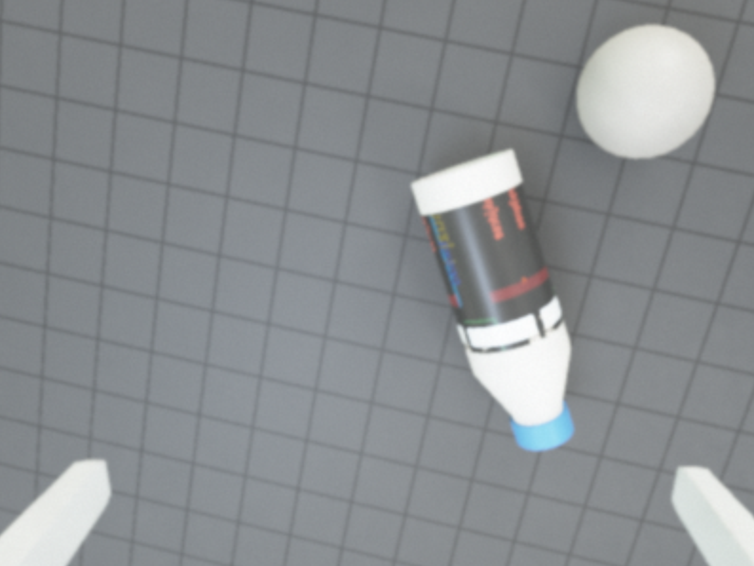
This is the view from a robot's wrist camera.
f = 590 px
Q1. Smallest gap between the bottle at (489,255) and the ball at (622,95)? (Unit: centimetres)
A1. 3.4

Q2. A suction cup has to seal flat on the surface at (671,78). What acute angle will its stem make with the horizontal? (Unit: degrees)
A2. 79

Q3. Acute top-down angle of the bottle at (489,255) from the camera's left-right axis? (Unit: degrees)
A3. 71

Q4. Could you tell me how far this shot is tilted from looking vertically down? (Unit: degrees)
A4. 16

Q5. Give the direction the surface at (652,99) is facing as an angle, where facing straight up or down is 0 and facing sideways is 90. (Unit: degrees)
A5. 11

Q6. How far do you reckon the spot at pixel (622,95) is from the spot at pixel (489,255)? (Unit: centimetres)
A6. 8.6

